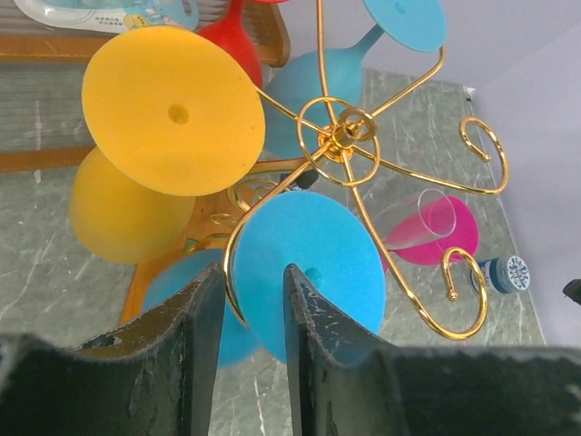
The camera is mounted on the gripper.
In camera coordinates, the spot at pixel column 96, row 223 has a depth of 0.238 metres.
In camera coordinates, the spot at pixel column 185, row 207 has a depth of 0.247 metres.
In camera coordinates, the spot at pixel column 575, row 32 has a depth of 0.746 metres.
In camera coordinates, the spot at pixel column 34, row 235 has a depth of 0.414 metres.
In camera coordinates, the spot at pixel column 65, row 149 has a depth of 0.437 metres.
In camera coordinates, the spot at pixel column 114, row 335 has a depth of 0.077 metres.
